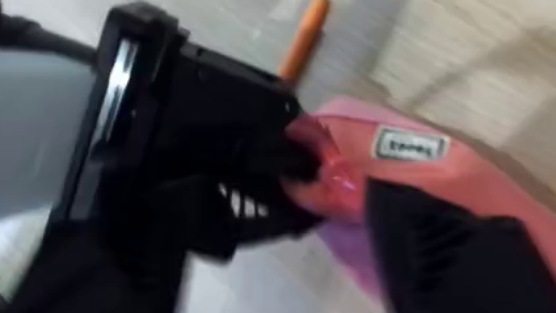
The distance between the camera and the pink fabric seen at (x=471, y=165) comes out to 241 mm.
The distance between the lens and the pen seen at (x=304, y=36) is 294 mm.
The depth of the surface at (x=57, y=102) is 166 mm.
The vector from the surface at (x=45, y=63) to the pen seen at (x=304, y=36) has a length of 168 mm.
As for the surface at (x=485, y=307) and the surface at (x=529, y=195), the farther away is the surface at (x=529, y=195).
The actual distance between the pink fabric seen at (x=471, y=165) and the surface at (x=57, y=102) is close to 191 mm.
